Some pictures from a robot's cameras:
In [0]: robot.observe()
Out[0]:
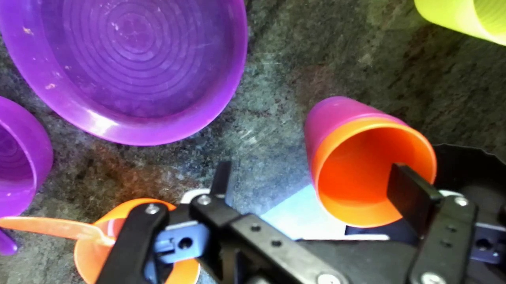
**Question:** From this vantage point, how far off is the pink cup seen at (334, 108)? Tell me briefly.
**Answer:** About 22.1 centimetres from the camera.

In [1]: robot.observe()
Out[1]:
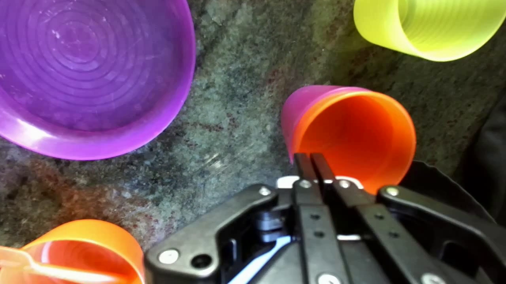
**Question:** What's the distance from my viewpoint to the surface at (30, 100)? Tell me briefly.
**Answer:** I'd say 24.0 centimetres.

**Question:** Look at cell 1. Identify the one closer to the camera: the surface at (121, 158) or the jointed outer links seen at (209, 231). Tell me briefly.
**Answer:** Closer: the jointed outer links seen at (209, 231)

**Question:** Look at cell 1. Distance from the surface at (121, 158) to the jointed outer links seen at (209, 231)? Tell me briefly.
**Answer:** ~20.3 centimetres

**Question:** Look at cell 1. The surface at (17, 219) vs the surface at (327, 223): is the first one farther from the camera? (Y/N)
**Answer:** Y.

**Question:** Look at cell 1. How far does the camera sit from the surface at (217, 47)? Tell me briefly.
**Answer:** The camera is 24.5 centimetres from the surface at (217, 47).

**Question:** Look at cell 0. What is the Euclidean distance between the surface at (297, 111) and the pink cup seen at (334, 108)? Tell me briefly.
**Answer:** They're about 5.5 centimetres apart.

